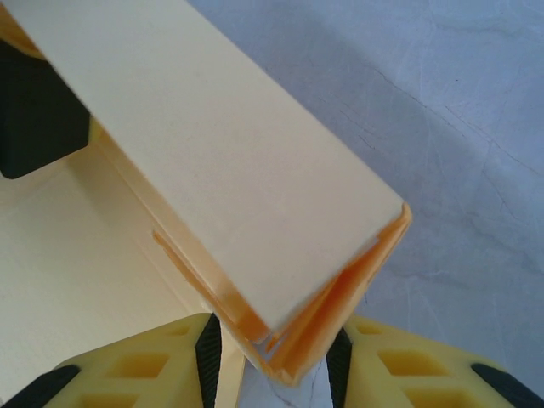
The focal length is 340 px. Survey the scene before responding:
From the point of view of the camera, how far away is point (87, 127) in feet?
0.49

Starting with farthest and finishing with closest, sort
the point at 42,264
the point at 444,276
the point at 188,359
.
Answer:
the point at 42,264 > the point at 444,276 > the point at 188,359

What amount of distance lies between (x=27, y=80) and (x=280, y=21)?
0.15 meters

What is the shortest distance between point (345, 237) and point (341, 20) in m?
0.18

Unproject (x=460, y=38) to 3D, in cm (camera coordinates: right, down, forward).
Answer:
(10.8, -9.3, 18.5)

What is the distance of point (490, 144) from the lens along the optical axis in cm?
16.9

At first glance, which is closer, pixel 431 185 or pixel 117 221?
pixel 431 185

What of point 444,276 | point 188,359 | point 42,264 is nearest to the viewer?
point 188,359

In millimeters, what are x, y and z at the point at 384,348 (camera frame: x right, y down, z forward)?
(24, 30, 69)

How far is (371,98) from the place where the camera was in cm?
18.6

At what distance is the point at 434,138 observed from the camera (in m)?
0.17

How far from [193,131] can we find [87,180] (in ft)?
0.52

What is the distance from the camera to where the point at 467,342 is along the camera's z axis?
0.15 meters

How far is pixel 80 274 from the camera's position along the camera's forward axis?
0.19 m

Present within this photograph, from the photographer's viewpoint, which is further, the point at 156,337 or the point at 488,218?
the point at 488,218

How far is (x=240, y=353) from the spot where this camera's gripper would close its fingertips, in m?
0.08

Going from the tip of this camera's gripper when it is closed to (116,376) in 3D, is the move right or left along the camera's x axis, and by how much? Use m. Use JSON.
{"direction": "left", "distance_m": 0.031}

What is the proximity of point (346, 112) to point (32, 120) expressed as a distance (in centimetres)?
14.8

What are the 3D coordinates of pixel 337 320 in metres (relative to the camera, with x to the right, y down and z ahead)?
(0.014, 0.024, 0.069)

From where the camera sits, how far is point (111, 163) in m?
0.20

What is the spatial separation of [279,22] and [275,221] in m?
0.18

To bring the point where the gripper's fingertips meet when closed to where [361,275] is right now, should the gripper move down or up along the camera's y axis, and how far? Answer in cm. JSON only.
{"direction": "up", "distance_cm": 2.0}

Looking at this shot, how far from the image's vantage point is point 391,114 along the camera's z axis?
0.18 metres

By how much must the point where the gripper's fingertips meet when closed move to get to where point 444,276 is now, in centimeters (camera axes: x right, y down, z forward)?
(8.3, -0.1, 6.6)

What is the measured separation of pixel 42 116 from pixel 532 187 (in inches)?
8.73

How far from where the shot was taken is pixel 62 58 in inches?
3.09
